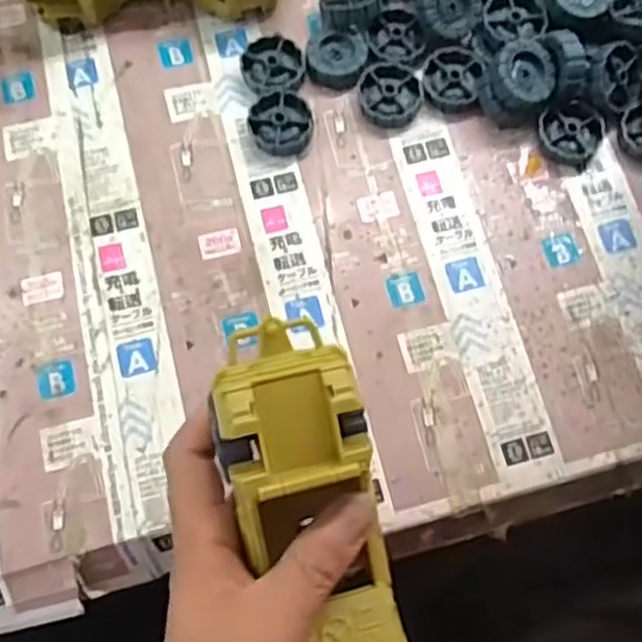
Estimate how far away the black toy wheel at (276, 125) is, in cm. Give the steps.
Edges: (246, 124), (314, 124)
True size ≈ 4.1 cm
Size in pixels = 314 - 246 = 68 px
Focal length ≈ 730 px
Depth = focal length · true size / size in pixels = 730 · 4.1 / 68 = 44.0 cm
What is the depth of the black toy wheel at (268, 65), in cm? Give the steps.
Edges: (239, 65), (305, 65)
True size ≈ 4.1 cm
Size in pixels = 305 - 239 = 66 px
Depth = focal length · true size / size in pixels = 730 · 4.1 / 66 = 45.3 cm
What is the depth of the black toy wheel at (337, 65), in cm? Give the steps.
Edges: (305, 61), (369, 61)
True size ≈ 4.0 cm
Size in pixels = 369 - 305 = 64 px
Depth = focal length · true size / size in pixels = 730 · 4.0 / 64 = 45.6 cm
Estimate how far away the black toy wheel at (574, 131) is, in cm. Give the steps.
Edges: (575, 100), (575, 171)
True size ≈ 4.4 cm
Size in pixels = 171 - 100 = 71 px
Depth = focal length · true size / size in pixels = 730 · 4.4 / 71 = 45.2 cm
